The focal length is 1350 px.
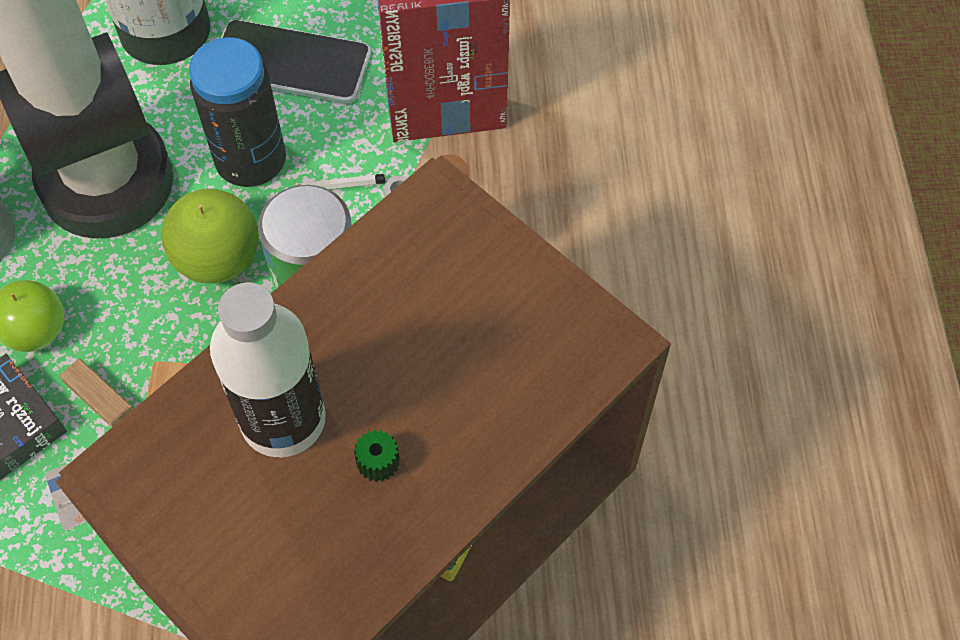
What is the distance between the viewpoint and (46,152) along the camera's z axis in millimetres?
1076

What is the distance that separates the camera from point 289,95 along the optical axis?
1260mm

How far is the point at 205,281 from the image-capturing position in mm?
1135

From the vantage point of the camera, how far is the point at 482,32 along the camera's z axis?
1115 millimetres

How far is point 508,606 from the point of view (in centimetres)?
103.7

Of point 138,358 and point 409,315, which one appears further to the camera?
point 138,358

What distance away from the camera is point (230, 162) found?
3.851 ft

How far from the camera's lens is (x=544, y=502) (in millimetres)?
1064

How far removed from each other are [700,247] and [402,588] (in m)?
0.50

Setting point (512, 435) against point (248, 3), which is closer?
point (512, 435)

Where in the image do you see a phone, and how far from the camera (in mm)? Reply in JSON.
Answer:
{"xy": [306, 60], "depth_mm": 1269}

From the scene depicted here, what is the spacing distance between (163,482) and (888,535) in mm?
570

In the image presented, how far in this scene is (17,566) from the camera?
1.05m

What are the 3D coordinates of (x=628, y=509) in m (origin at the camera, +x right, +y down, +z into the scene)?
(0.118, 0.151, 1.073)

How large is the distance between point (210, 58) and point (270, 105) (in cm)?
6.4

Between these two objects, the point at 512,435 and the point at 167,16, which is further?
the point at 167,16

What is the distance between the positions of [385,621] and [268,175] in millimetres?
523

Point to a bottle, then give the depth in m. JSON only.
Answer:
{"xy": [267, 372], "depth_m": 0.750}

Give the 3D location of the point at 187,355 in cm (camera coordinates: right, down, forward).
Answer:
(-24.7, 3.0, 113.6)
